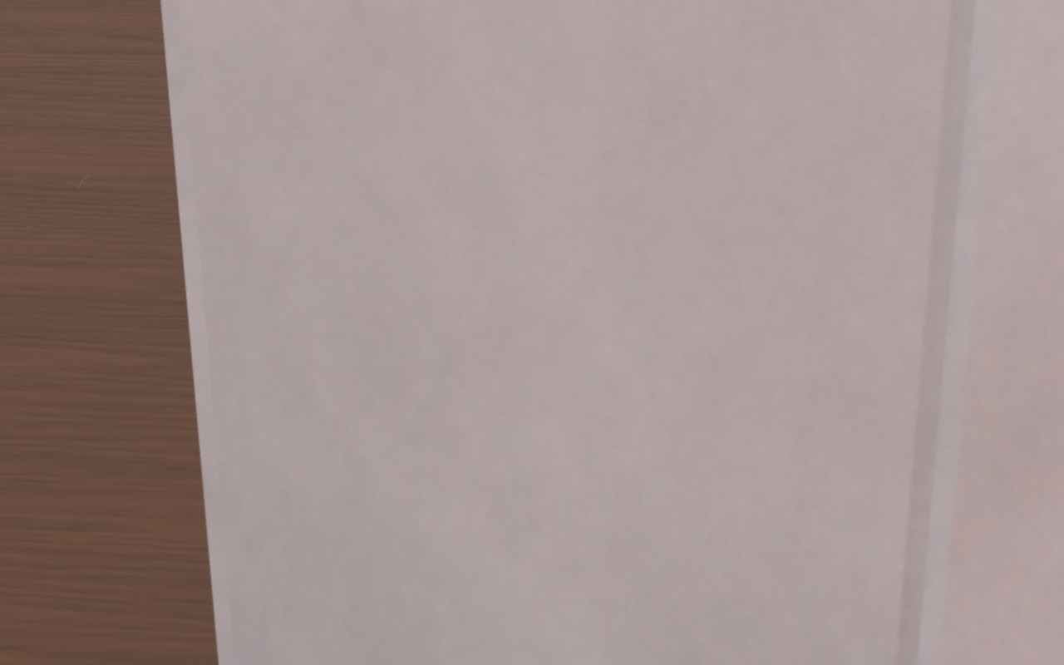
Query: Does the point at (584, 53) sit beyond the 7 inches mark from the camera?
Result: Yes
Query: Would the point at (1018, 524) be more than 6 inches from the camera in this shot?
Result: Yes
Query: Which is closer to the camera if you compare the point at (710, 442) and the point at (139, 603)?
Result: The point at (710, 442)
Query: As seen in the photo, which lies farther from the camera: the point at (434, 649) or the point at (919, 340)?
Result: The point at (434, 649)
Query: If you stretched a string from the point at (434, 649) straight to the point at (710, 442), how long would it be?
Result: Approx. 3.5 inches
